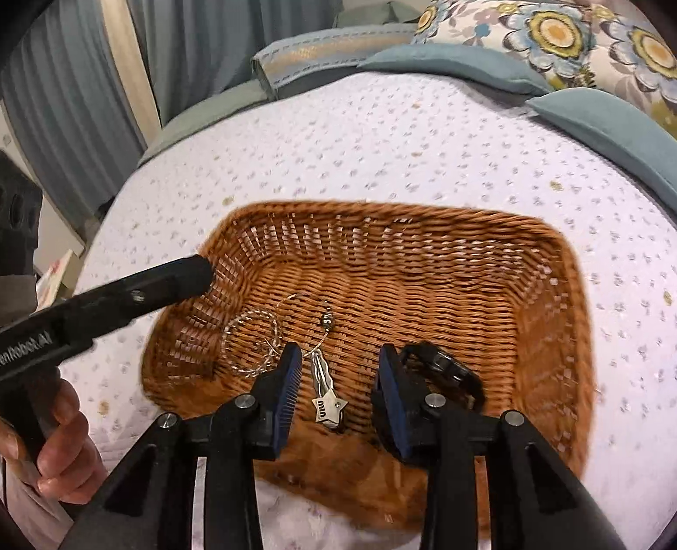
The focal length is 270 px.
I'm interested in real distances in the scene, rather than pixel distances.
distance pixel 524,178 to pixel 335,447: 15.1 in.
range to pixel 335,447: 5.4 in.
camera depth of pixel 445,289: 7.7 in.
